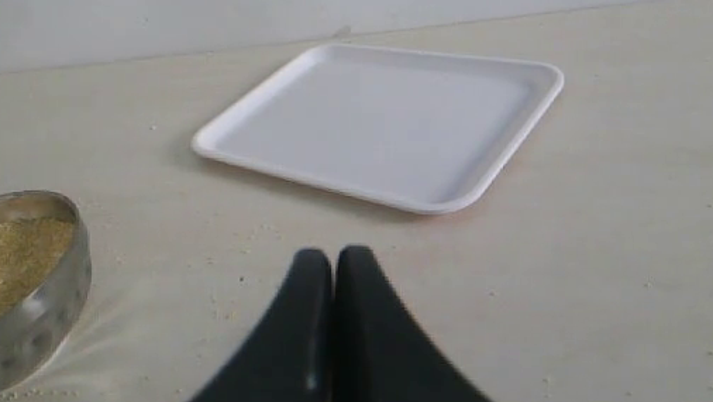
In the photo, the tray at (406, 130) is found to the right of the gripper.
Along where the gripper points, the separation between its tips and the tray is 389mm.
